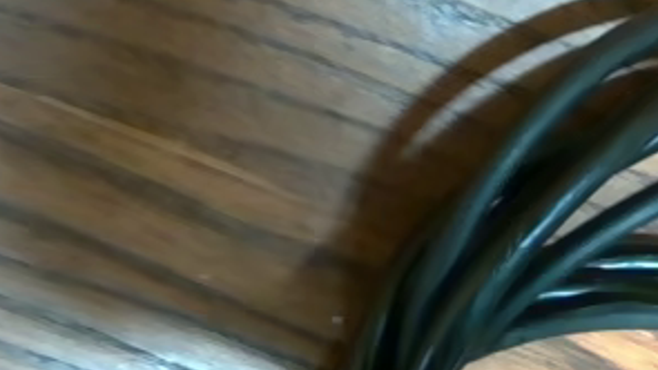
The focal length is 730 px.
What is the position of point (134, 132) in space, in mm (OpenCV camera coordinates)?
(-23, -6, 90)

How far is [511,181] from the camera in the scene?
9.2 centimetres

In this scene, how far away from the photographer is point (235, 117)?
3.55 inches

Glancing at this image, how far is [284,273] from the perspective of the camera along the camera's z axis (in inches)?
3.83

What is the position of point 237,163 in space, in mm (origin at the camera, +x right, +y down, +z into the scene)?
(-11, -3, 92)

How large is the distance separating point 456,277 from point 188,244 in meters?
0.035

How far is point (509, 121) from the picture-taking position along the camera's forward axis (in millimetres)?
93

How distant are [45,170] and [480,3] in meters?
0.057

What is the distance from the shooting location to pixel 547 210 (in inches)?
3.51

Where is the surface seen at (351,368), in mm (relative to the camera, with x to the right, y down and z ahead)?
(3, 24, 95)

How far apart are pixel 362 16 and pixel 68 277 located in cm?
5.0

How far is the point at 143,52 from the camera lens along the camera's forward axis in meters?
0.087

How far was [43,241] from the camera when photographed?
0.093m

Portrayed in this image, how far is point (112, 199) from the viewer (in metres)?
0.092

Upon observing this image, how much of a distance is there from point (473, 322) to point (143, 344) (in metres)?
0.044

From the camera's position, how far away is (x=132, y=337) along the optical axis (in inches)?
3.88
